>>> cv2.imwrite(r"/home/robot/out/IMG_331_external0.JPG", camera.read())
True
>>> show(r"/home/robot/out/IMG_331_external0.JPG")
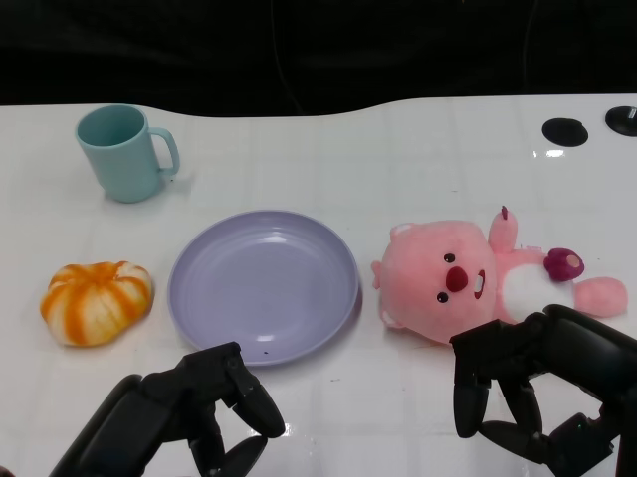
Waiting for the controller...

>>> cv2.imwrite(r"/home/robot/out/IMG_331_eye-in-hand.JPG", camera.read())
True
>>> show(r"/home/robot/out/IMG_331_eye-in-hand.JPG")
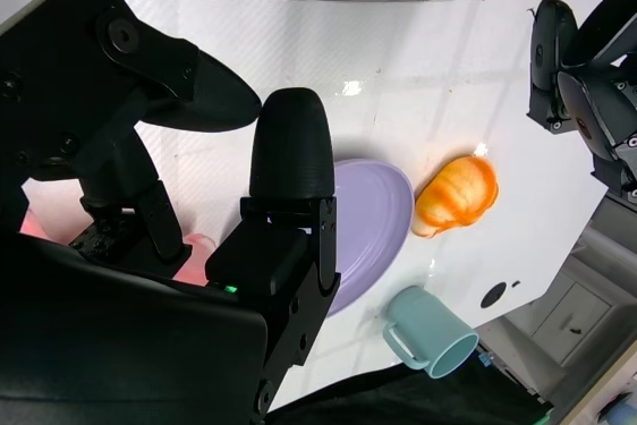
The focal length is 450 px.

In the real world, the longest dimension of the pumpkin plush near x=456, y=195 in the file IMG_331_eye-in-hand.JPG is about 4 inches.
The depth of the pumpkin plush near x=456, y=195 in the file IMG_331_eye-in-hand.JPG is 18 inches.
